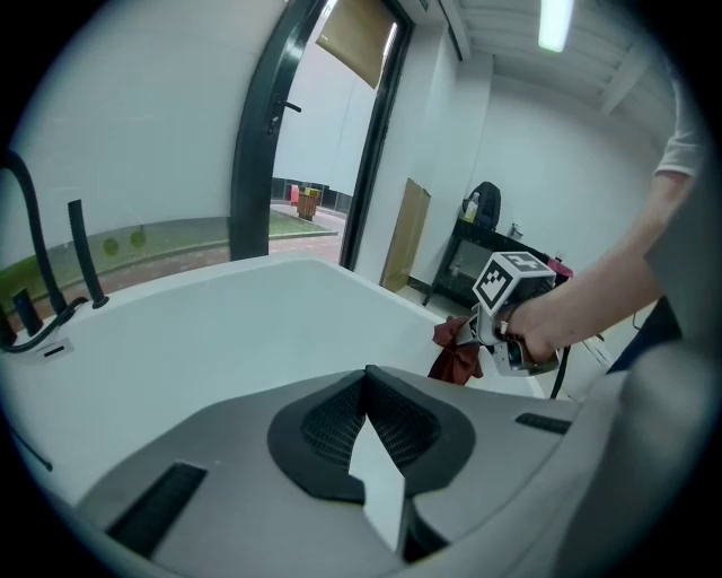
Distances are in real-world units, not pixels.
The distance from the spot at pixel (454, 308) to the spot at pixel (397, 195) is 4.0 feet.
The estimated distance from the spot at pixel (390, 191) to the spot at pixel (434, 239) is 2.5 feet.
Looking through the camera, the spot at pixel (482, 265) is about 4.8 feet away.
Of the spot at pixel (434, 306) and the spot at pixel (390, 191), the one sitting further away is the spot at pixel (434, 306).
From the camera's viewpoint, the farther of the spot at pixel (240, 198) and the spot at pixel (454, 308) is the spot at pixel (454, 308).
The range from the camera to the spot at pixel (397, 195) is 3.7 feet.
